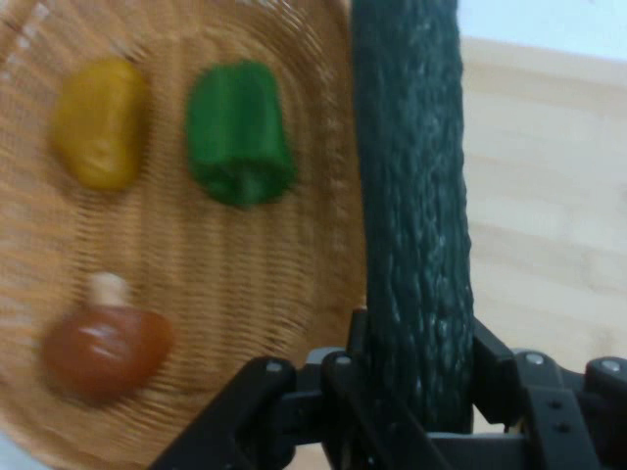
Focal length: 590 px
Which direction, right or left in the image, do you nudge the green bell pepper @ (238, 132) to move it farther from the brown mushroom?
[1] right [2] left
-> 1
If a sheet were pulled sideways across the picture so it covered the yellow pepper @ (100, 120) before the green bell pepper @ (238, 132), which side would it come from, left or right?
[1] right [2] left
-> 2
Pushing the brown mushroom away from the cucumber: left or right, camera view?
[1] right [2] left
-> 2
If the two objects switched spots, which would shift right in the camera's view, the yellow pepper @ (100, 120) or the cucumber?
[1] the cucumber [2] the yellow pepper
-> 2
